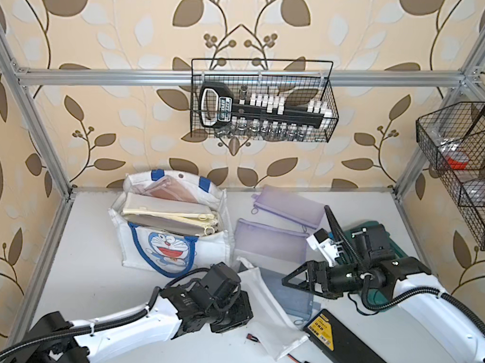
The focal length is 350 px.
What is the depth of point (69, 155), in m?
1.170
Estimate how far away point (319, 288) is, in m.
0.713
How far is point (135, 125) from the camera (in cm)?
107.5
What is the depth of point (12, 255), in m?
0.958
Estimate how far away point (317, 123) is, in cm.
86.4
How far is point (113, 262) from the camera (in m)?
1.058
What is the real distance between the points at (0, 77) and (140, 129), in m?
0.383
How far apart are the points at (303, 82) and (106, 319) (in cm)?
77.6
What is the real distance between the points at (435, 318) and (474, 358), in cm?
7.5
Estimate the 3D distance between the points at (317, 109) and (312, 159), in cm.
34.5
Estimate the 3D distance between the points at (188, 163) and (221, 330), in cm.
62.0
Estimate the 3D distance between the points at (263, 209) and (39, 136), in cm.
74.1
